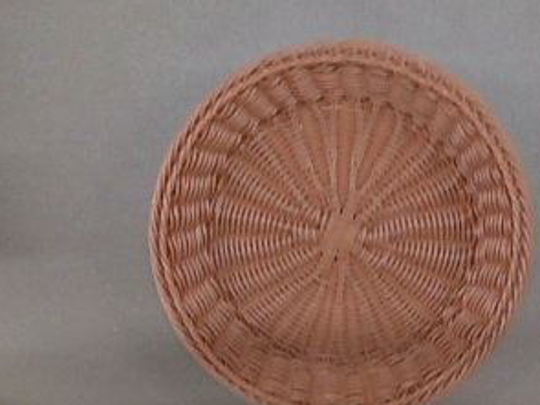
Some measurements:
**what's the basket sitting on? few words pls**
a plain grey surface

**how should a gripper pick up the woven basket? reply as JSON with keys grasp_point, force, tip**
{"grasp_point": "rim", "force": "gentle", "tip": "pinch the side wall from above and keep it level when lifting"}

**Check: the surface at x=372, y=32 nearer than 60 inches to camera?**
Yes.

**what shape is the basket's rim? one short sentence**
The rim is round, close to a circle.

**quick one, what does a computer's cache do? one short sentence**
It keeps recently or often used data close by so it can be fetched faster.

**camera to the basket near x=343, y=231 distance pls**
Approximately 23.0 inches.

